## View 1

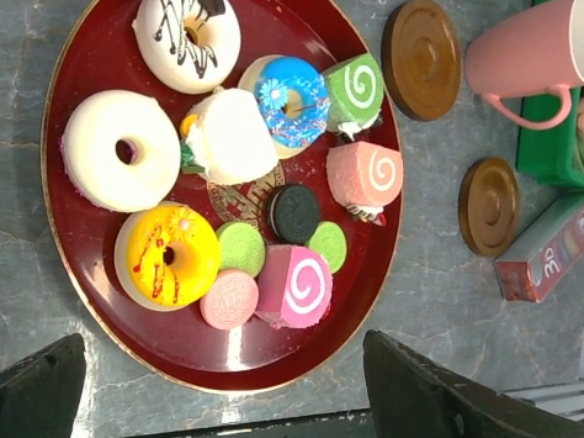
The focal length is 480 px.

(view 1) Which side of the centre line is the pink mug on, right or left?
right
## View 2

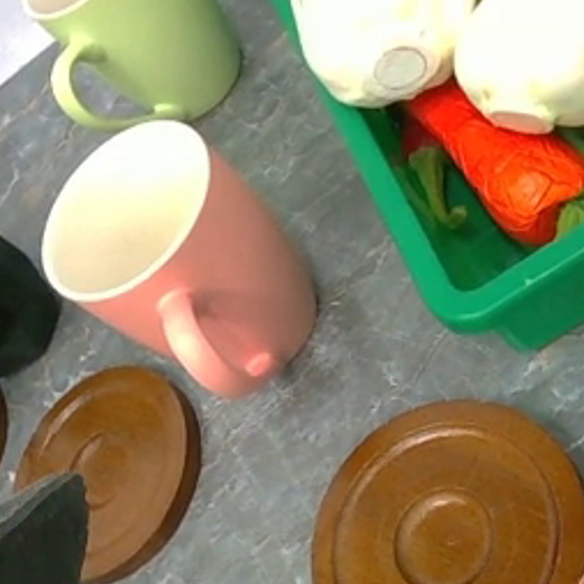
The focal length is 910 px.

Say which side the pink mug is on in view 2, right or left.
left
